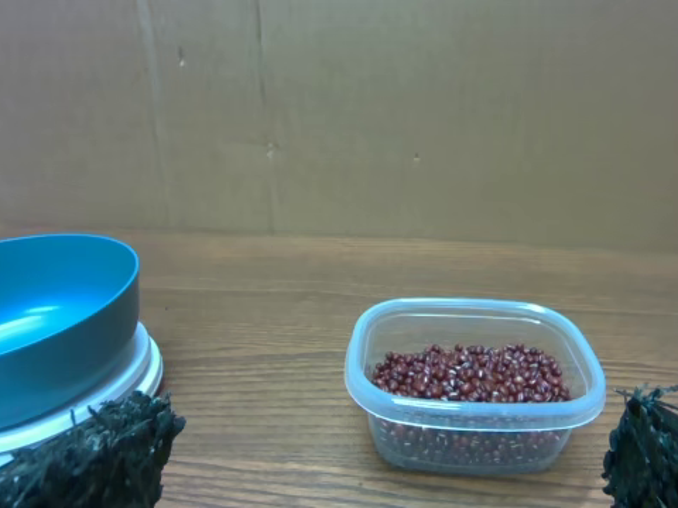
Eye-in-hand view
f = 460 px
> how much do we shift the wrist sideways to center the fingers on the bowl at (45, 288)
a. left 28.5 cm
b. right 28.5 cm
a
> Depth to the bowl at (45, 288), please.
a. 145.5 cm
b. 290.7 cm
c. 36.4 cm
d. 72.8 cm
c
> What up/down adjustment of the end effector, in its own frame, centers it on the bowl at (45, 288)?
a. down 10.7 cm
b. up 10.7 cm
a
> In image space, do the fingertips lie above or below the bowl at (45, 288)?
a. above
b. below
b
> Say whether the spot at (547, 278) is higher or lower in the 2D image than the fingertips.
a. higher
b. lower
a
